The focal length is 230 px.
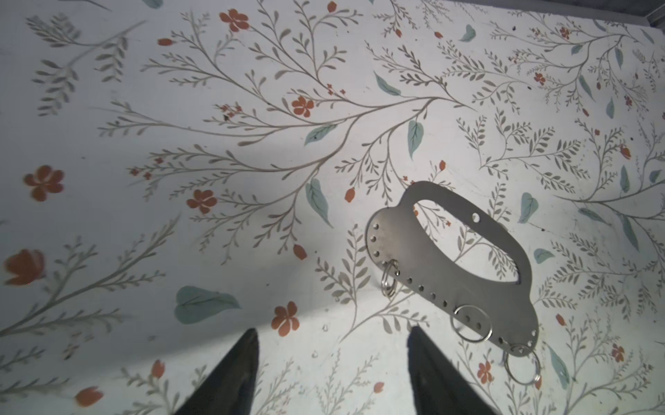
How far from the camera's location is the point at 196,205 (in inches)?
5.38

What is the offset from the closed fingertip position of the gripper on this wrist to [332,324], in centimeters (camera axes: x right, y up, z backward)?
(0.1, -1.6, -4.8)

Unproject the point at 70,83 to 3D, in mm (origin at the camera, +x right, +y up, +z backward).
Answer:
(-149, 66, -133)

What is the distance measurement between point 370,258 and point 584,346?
196mm

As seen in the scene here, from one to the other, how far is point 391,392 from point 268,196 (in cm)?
13.7

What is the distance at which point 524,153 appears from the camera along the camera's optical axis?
218mm

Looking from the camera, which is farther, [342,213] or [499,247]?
[499,247]

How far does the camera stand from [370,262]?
157 millimetres

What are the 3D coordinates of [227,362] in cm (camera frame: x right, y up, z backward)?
(-3.3, -4.6, -7.3)

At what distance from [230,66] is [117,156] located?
0.086 metres

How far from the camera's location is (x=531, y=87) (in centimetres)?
24.1

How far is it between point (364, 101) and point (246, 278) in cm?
14.6

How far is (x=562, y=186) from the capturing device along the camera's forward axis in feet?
0.728

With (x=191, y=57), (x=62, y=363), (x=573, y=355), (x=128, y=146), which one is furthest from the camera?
(x=573, y=355)

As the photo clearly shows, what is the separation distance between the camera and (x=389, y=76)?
0.195m

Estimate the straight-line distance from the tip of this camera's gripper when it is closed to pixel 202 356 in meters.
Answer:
0.077

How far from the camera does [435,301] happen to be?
16.3cm

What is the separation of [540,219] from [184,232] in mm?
277

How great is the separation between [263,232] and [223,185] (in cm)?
3.7

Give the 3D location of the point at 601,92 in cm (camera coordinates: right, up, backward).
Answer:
(31.4, 12.6, -27.2)

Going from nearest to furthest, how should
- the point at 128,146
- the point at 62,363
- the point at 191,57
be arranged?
the point at 62,363 < the point at 128,146 < the point at 191,57

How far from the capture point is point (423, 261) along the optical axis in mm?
167

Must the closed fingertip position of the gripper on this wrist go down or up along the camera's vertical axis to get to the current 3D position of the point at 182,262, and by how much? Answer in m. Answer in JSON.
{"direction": "up", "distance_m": 0.023}

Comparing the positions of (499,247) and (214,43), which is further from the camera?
(499,247)

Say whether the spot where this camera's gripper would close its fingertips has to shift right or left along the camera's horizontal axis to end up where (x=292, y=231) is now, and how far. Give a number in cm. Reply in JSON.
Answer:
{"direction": "left", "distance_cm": 2.4}

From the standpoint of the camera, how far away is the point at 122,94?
139mm
